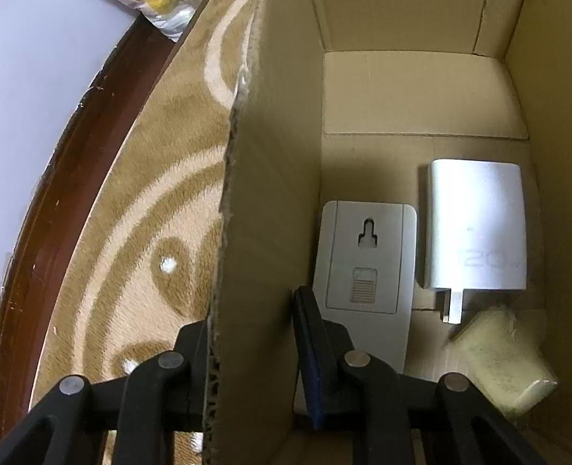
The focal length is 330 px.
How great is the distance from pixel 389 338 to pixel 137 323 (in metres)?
0.160

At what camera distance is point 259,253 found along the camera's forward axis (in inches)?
3.61

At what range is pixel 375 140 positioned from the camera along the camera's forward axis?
0.181 meters

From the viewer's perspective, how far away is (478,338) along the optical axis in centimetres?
14.2

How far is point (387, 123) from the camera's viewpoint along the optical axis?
18.1 cm

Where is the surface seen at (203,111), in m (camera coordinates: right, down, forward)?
(-0.065, -0.096, 0.244)

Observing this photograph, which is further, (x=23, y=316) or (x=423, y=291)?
(x=23, y=316)

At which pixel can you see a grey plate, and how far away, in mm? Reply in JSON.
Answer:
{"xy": [368, 259], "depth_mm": 153}

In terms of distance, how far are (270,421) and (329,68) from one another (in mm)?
204

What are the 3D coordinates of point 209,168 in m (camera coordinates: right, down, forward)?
(-0.053, -0.044, 0.224)

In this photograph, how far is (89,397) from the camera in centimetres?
6.1

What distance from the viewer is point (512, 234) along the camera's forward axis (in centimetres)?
13.1

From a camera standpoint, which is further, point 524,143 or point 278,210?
point 524,143

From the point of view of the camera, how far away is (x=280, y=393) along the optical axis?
0.118m

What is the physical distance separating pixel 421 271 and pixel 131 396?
0.141 m

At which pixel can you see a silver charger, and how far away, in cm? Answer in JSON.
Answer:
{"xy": [477, 227], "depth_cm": 13.7}

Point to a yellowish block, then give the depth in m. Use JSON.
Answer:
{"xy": [506, 366], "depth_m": 0.133}

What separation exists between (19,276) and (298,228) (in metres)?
1.034

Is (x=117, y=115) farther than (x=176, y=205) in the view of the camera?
Yes

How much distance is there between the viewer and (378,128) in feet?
0.597
